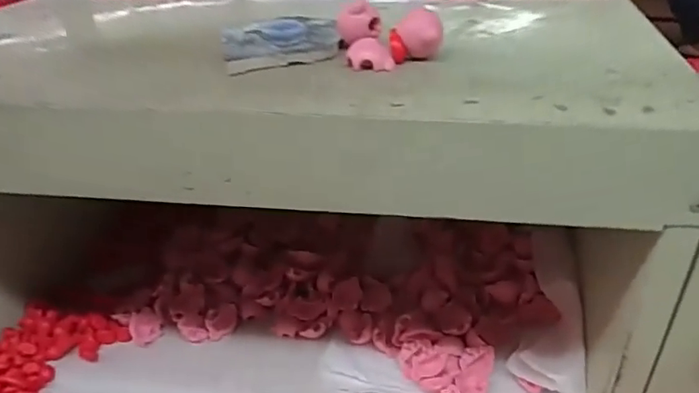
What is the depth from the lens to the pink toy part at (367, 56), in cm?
31.8
